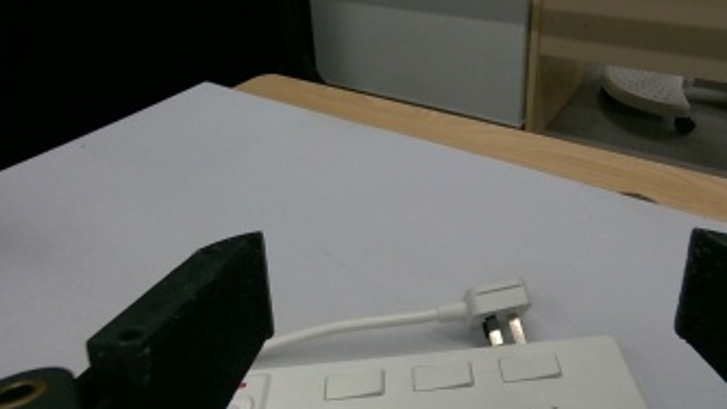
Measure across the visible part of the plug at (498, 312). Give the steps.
Actual size ≈ 3.6 cm
Edges: (465, 315), (526, 310)
Size in the image = √((526 − 465)² + (315 − 310)²) = 61 px
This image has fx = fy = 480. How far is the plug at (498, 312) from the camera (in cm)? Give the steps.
Distance = focal length × actual size / size in the image = 480 × 3.6 / 61 = 28.3 cm
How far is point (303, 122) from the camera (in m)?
0.521
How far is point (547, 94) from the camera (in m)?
1.618
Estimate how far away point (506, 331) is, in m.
0.273
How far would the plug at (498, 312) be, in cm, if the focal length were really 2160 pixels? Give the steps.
Distance = focal length × actual size / size in the image = 2160 × 3.6 / 61 = 127.5 cm
